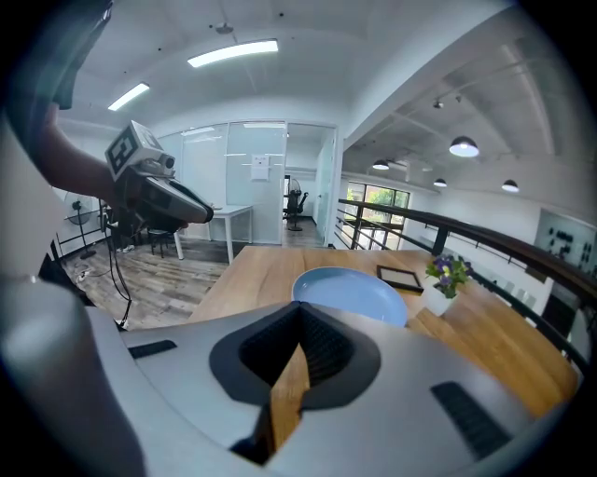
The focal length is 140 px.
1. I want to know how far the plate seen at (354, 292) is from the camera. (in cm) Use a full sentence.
Looking through the camera, the plate seen at (354, 292) is about 33.8 cm away.
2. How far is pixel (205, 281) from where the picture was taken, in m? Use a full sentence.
Measured from the camera, pixel (205, 281) is 1.449 m away.
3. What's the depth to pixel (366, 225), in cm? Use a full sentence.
Pixel (366, 225) appears at a camera distance of 557.8 cm.
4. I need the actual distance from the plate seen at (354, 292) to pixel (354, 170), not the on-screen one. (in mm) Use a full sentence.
The 3D distance between the plate seen at (354, 292) and pixel (354, 170) comes to 5401 mm.
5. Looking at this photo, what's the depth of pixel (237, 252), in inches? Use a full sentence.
Pixel (237, 252) lies at roughly 88.1 in from the camera.
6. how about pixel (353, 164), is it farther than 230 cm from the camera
yes
